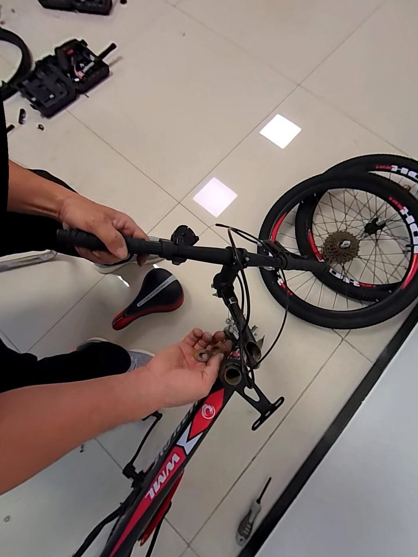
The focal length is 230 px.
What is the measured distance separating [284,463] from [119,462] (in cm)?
52.5

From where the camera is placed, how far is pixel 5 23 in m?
1.259

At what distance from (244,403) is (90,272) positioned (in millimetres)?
741

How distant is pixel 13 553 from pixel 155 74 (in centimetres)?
205.9

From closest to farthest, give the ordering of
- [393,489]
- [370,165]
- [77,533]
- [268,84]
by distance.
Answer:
[393,489] → [77,533] → [370,165] → [268,84]

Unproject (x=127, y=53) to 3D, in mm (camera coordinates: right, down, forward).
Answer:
(-424, -1173, 1221)

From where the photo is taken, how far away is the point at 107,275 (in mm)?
901

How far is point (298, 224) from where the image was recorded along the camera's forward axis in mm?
866

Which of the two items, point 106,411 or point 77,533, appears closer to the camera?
point 106,411

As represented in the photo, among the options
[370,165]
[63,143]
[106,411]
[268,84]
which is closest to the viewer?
[106,411]

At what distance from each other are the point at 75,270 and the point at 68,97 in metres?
0.850

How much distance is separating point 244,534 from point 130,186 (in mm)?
1276

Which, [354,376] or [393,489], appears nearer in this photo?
[393,489]

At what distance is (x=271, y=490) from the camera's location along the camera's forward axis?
0.727 m

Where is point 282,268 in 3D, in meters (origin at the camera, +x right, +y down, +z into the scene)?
(0.161, -0.022, 0.514)

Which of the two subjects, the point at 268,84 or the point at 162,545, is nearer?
the point at 162,545

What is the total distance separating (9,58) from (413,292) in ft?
6.821

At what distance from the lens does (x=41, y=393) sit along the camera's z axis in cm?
29.5

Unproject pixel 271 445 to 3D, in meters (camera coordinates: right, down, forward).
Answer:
(0.217, 0.577, 0.807)

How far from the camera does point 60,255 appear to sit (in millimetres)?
912

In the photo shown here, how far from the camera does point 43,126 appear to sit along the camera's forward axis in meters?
1.081

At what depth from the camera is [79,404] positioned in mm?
295

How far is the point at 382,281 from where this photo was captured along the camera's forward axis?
0.828m
